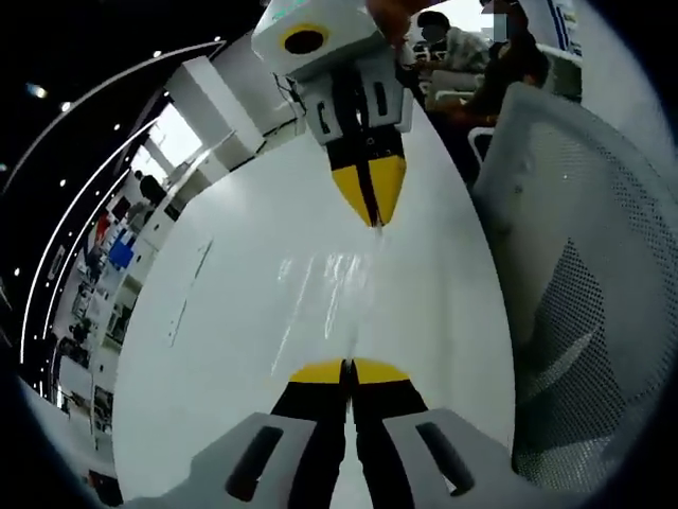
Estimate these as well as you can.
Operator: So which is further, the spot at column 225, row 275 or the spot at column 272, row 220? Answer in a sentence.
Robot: The spot at column 272, row 220 sits farther back.
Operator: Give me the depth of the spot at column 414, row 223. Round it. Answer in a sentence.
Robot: I'd say 9 in.
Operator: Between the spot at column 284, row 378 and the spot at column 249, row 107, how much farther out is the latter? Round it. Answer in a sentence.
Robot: That's about 85 in.
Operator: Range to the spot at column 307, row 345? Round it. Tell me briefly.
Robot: 6 in from the camera.
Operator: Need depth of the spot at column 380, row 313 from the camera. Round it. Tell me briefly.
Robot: Around 7 in.
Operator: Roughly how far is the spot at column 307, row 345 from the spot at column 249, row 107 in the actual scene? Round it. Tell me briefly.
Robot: Estimated: 127 in.
